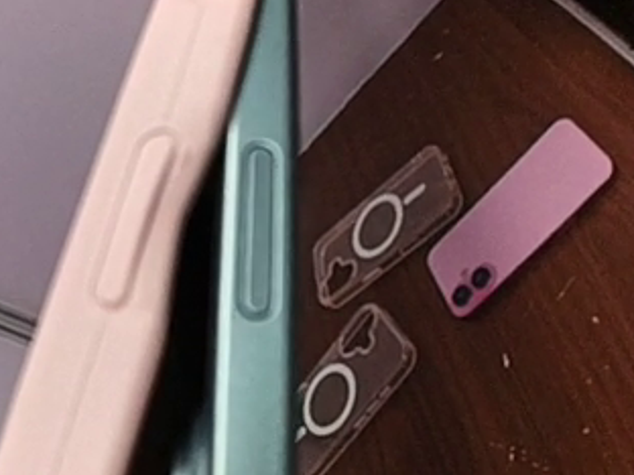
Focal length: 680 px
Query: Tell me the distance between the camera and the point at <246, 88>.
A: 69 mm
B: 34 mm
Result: A
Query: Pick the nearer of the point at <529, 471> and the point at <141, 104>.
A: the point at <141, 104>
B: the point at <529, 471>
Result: A
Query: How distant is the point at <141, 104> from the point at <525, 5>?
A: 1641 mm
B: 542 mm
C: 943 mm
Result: B
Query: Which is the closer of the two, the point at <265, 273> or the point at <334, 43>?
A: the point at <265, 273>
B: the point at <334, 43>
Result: A
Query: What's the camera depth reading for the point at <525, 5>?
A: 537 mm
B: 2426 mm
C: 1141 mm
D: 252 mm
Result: A
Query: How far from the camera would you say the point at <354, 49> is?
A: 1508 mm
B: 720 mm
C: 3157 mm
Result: B
